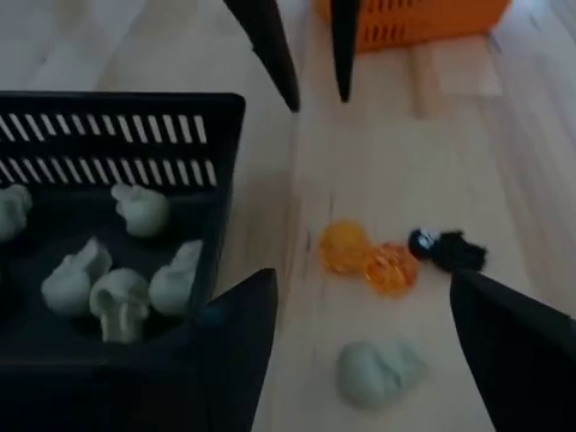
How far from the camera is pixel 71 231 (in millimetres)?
198

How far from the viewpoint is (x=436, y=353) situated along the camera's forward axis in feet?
0.494

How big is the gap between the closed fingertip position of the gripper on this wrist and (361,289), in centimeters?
6.5

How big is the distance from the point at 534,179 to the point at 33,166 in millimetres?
258

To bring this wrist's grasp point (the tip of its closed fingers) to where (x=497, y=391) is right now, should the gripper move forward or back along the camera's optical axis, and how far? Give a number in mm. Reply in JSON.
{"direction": "back", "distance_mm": 29}

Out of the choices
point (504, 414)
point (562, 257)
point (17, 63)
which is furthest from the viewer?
point (17, 63)

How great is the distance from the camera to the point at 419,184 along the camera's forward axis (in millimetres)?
204

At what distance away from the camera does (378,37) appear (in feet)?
0.895

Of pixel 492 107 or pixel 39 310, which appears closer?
pixel 39 310

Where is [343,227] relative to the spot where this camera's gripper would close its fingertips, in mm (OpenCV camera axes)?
(4, -14, 67)

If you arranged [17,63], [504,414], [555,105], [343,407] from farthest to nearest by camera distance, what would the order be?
[17,63]
[555,105]
[343,407]
[504,414]

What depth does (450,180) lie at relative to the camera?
0.204 m

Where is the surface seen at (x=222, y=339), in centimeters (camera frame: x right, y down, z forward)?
(-1.1, 2.1, 6.9)

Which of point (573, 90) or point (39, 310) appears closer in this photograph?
point (39, 310)

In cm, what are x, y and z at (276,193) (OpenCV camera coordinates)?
(-0.5, -1.2, 20.6)

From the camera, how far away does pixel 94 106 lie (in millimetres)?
178

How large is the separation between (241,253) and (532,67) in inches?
9.51

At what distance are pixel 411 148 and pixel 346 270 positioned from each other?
0.092 meters

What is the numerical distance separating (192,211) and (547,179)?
0.189 metres

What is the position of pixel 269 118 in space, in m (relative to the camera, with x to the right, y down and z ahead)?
(-0.011, -0.060, 0.243)

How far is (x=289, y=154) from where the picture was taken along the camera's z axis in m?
0.223

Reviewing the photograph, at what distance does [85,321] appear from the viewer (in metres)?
0.169

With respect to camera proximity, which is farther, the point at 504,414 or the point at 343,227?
the point at 343,227

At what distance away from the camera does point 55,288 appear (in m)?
0.160

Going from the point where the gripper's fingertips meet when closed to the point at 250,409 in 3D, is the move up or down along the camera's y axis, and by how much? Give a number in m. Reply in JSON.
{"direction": "down", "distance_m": 0.023}

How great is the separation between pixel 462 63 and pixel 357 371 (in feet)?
0.751

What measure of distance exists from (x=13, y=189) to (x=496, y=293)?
0.220m
